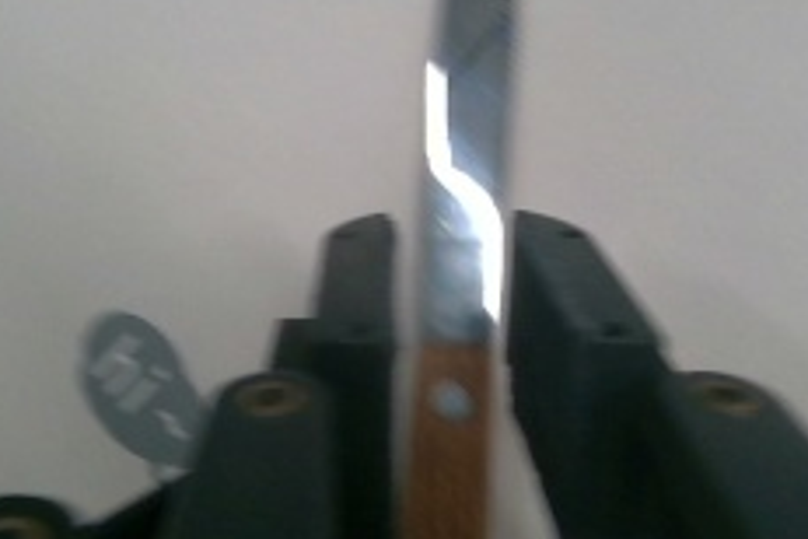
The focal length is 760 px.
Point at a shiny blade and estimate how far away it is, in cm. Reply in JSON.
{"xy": [466, 82], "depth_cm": 15.2}
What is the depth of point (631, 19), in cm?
15.3
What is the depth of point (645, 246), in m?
0.140
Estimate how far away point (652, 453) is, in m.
0.069
